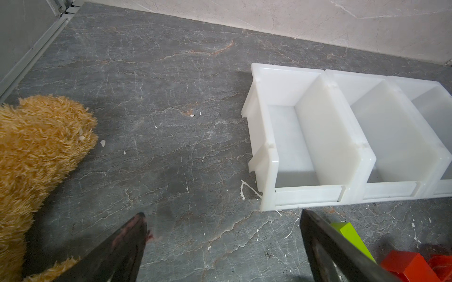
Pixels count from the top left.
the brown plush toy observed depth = 14 centimeters
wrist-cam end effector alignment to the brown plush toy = left: 16 centimeters, up: 2 centimeters
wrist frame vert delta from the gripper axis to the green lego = down: 9 centimeters
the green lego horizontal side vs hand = right
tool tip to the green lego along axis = 6 centimeters
